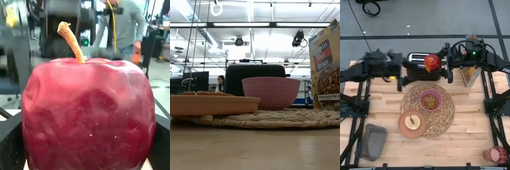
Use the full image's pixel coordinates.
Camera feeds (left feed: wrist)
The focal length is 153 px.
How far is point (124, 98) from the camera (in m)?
0.068
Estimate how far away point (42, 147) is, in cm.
7.0
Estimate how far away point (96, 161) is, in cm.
7.0
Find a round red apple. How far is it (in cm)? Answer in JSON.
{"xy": [88, 113], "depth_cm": 6.7}
